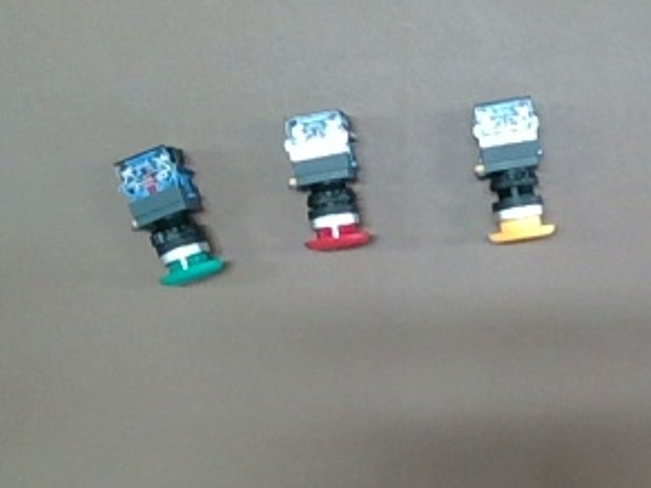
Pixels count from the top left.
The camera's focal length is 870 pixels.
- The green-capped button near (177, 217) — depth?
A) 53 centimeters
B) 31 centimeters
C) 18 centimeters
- A
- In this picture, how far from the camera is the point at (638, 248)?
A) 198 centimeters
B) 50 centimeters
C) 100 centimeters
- B
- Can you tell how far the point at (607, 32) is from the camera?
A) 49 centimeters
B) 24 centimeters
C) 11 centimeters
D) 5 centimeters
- A
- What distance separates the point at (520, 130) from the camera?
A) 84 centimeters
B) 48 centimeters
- B
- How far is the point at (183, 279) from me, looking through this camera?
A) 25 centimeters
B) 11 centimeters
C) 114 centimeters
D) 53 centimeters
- D
